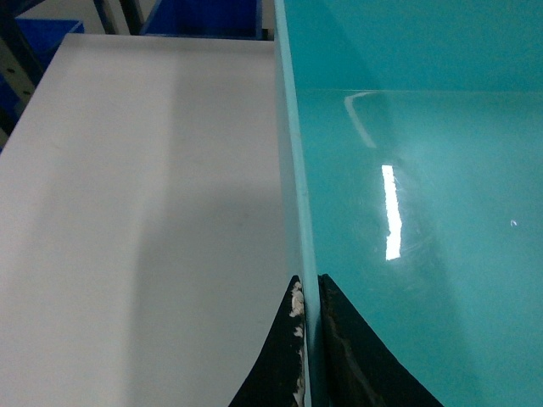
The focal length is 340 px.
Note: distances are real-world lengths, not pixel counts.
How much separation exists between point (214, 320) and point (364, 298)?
0.121m

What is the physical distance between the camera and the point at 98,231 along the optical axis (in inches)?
11.45

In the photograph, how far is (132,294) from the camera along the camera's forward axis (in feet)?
0.865

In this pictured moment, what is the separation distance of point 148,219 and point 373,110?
20.4cm

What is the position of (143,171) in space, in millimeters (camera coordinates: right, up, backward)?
(-127, 38, -328)

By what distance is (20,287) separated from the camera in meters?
0.261

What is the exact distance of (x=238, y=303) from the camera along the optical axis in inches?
10.33

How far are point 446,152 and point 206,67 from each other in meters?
0.307

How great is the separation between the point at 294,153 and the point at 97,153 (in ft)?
0.985

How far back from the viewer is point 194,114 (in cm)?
37.5

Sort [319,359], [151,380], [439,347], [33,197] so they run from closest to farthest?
[319,359] < [439,347] < [151,380] < [33,197]

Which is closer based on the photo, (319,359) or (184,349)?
(319,359)

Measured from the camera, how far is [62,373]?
23.5 cm

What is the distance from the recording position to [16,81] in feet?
1.964

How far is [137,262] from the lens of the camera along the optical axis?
0.278 metres

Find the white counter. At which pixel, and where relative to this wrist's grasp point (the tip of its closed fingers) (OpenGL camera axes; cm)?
(128, 212), offset (-13.9, 2.2, -20.2)

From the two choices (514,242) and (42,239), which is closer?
(514,242)

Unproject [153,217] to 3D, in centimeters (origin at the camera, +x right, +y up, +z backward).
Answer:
(-10.8, -0.5, -30.1)
